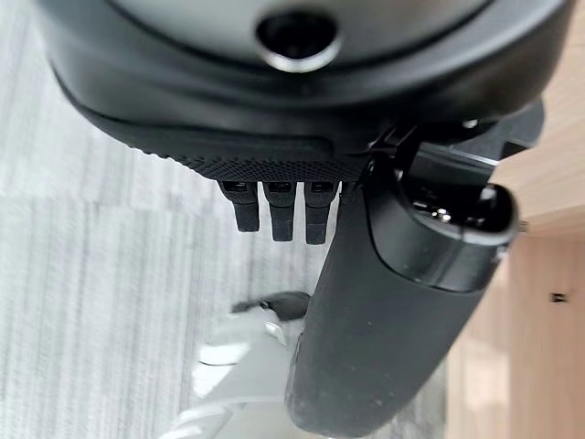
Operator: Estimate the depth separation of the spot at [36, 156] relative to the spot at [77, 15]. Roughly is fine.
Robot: approximately 541 mm
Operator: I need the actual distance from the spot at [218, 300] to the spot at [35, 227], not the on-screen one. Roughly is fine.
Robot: approximately 405 mm
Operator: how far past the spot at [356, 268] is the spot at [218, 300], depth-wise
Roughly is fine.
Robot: approximately 540 mm
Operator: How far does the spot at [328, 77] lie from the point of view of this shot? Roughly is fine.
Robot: approximately 47 mm
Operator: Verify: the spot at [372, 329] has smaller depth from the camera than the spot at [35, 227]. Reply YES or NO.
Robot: YES
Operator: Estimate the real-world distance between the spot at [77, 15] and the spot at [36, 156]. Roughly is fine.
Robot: approximately 771 mm
